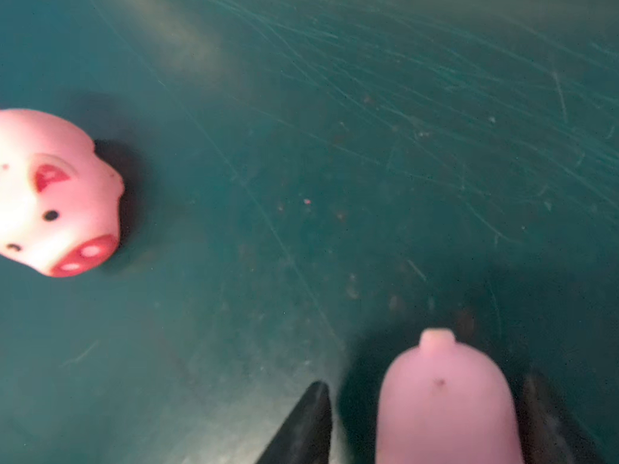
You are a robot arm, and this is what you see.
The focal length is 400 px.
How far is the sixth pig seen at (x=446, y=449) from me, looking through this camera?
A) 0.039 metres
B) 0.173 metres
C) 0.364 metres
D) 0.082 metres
D
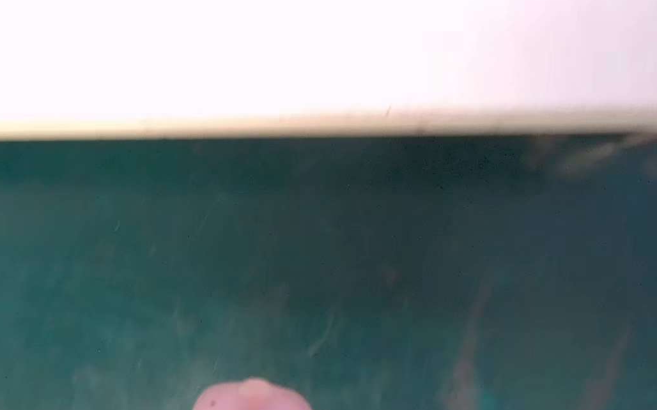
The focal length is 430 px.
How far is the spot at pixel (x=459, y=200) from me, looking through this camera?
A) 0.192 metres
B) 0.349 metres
A
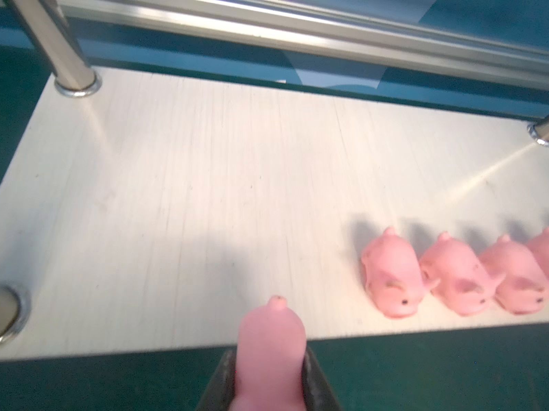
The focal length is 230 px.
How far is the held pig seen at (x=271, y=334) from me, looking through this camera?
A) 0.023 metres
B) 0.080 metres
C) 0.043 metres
B
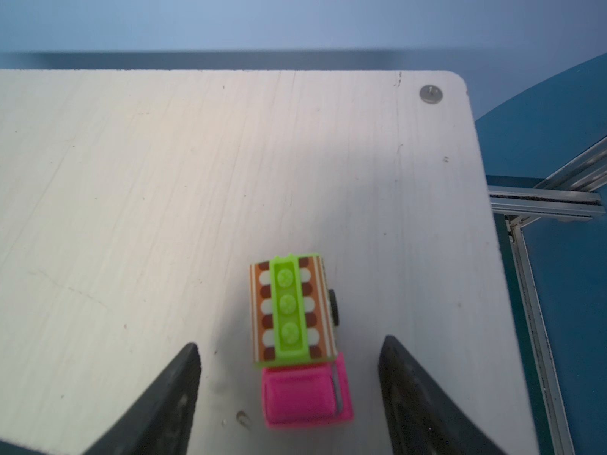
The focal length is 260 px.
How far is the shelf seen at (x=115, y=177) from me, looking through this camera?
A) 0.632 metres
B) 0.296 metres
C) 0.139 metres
C
